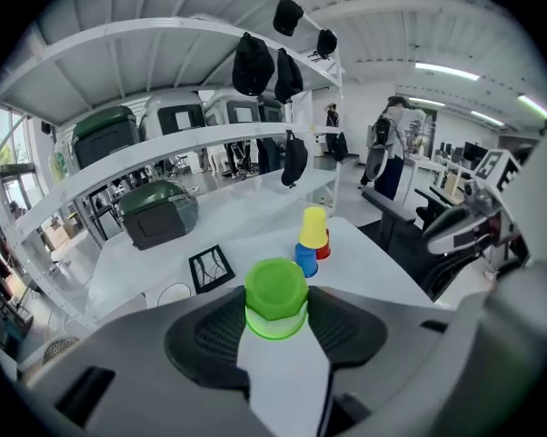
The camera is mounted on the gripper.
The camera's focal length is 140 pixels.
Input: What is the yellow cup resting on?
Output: The yellow cup is resting on top of the blue and red cups.
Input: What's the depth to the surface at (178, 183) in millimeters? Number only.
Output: 544
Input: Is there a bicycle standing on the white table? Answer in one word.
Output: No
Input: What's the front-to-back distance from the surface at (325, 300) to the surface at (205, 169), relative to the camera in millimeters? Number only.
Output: 3960
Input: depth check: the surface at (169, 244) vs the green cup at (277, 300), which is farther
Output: surface at (169, 244)
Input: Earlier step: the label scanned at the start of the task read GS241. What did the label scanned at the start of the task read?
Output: The label read GS241.
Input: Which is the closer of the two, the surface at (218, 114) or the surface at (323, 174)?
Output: surface at (218, 114)
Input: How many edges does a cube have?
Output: Twelve edges
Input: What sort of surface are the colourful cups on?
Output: They are on a smooth white tabletop.
